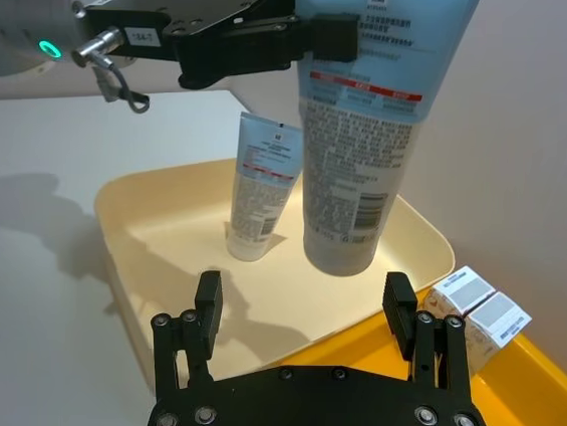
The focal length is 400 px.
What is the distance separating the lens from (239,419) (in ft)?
0.358

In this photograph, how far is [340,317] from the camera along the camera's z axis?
1.435 ft

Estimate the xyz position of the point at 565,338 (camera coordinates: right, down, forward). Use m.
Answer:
(0.268, 0.119, 0.377)

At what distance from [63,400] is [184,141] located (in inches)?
15.68

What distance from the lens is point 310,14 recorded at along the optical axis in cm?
15.3

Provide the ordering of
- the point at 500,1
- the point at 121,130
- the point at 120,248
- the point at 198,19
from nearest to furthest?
the point at 198,19, the point at 500,1, the point at 120,248, the point at 121,130

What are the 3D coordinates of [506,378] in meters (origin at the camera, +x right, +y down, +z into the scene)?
(0.221, 0.164, 0.394)

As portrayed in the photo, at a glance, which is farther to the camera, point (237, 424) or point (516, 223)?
point (516, 223)

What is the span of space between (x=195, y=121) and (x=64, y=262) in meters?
0.338

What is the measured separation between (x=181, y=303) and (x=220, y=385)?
302 mm

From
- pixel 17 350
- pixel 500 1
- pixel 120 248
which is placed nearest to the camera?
pixel 17 350

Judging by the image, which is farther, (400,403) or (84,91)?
(84,91)

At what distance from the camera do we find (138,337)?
0.312 m

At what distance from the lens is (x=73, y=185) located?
49.1cm

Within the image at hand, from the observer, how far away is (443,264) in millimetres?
447

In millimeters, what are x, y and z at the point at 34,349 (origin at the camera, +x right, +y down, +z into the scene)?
(-216, 118, 339)

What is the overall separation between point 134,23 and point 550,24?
34.3 cm

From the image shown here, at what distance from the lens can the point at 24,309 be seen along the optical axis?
36.1 centimetres

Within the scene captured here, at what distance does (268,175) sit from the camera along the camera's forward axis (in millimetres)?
396

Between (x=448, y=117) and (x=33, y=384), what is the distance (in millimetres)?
468

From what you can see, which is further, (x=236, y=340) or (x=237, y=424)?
(x=236, y=340)

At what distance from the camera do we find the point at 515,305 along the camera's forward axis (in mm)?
362

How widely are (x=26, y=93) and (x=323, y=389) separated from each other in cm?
69.3
